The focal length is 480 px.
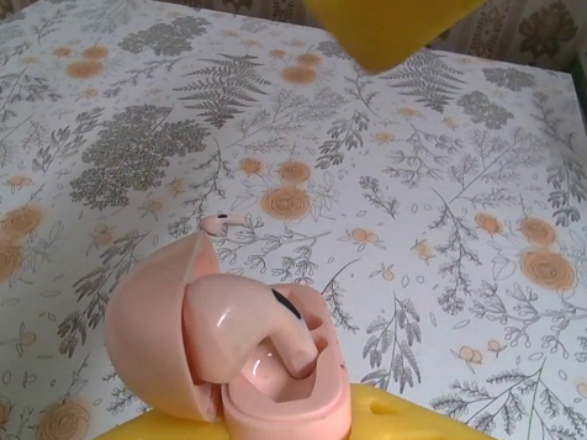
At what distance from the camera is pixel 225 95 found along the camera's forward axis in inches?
19.98

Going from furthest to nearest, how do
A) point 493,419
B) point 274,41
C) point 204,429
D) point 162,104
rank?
point 274,41, point 162,104, point 493,419, point 204,429

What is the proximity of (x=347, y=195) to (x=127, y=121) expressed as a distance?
22.6cm

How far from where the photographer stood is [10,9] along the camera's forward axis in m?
0.65

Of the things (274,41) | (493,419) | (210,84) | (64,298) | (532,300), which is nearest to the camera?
(493,419)

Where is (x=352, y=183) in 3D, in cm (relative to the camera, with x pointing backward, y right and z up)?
(-41.5, 5.0, 3.1)

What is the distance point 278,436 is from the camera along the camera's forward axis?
2.59 inches

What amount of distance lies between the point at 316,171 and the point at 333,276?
0.385ft

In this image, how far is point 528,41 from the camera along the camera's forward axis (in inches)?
25.16

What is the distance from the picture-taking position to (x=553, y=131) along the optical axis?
494 mm

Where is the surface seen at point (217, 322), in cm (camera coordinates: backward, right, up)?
(-6.7, -1.1, -1.4)

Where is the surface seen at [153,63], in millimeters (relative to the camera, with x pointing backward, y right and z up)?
(-548, -160, 179)

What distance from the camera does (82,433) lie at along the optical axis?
24.8 centimetres

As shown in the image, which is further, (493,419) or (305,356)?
(493,419)

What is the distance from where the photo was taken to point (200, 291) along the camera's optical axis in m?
0.07

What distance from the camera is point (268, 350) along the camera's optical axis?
0.08 meters

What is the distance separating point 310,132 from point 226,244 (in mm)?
166

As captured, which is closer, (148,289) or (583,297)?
(148,289)

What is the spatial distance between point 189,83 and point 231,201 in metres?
0.20

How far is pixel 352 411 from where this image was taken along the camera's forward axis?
0.07 meters

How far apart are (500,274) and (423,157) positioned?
0.14 m

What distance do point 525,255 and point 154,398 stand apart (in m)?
0.35

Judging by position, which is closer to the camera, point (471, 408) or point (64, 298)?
point (471, 408)
